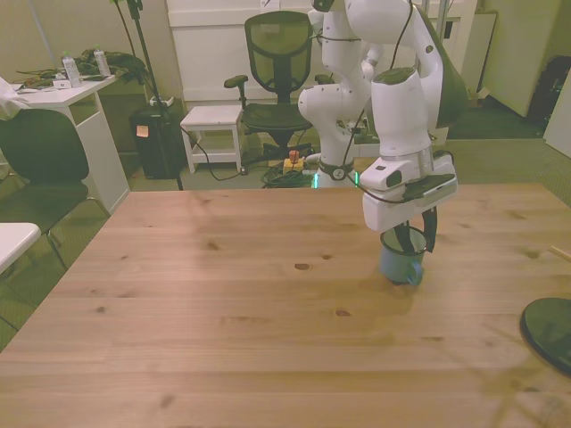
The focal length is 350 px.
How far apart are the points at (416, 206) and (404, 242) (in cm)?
7.5
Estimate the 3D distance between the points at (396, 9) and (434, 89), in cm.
18.9
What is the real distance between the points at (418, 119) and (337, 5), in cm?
44.6
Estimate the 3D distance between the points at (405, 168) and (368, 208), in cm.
9.0
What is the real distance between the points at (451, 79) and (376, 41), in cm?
20.2
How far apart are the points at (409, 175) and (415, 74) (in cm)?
16.0
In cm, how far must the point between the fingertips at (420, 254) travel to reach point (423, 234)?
3.9
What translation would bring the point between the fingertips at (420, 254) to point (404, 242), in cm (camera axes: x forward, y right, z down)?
-2.6, -4.1, -2.7
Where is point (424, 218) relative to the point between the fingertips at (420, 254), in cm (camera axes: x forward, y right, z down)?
-2.3, -0.2, -7.3
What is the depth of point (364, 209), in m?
0.632
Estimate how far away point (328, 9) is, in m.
0.848
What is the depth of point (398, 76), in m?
0.556
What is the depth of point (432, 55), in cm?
65.4
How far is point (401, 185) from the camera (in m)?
0.603
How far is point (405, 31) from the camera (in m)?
0.686
